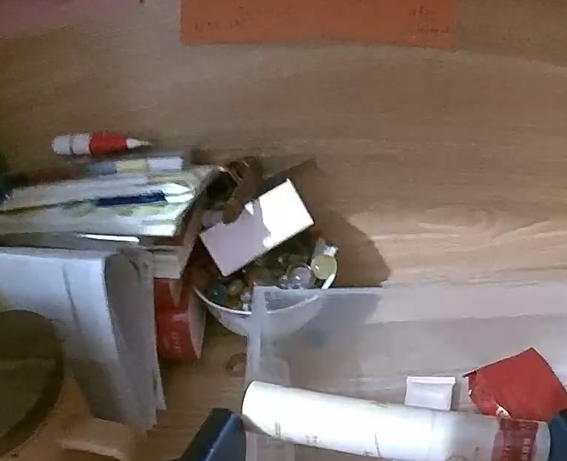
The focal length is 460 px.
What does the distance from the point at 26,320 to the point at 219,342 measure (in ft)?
0.568

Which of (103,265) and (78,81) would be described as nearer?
(103,265)

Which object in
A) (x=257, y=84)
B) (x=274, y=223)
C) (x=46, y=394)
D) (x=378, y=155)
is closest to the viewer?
(x=46, y=394)

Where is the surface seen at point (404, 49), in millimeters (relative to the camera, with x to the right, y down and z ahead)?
(86, -142, 324)

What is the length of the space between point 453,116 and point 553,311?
6.95 inches

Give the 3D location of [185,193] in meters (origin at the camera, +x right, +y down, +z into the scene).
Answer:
(-0.058, -0.022, 0.263)

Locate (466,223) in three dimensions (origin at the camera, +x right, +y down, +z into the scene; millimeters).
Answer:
(166, -9, 393)

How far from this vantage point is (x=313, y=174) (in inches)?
14.61

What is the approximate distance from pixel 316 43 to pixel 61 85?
20.4cm

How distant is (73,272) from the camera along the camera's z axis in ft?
0.708

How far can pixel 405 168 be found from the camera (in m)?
0.369

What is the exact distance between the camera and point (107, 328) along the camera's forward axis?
22.5cm

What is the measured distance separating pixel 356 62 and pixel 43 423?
0.307 meters

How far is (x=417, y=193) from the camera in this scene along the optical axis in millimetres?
379

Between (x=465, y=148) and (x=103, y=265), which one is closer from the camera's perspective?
(x=103, y=265)

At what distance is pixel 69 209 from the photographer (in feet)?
0.838

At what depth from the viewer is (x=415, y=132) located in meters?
0.356

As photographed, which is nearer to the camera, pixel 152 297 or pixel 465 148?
pixel 152 297

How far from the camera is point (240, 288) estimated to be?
316mm

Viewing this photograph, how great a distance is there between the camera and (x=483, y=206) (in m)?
0.385

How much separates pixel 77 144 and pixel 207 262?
14.6 cm

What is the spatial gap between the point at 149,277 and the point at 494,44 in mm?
309

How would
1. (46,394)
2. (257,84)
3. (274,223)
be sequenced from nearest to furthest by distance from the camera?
(46,394) < (274,223) < (257,84)
